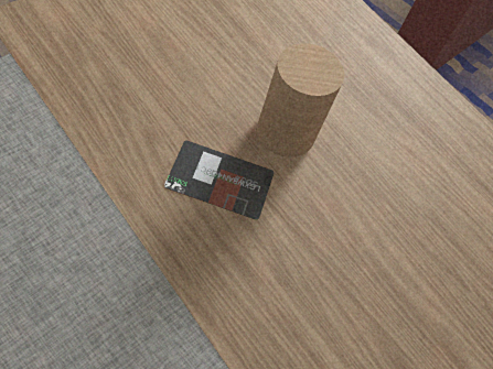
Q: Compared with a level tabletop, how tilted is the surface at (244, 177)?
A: 0°
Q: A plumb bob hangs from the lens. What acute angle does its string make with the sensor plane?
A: 57°
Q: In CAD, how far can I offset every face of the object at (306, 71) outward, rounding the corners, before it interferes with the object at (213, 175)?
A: 1.9 centimetres
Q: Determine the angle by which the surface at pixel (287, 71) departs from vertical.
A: 90°
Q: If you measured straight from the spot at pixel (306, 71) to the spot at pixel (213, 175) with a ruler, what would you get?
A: 12.0 centimetres
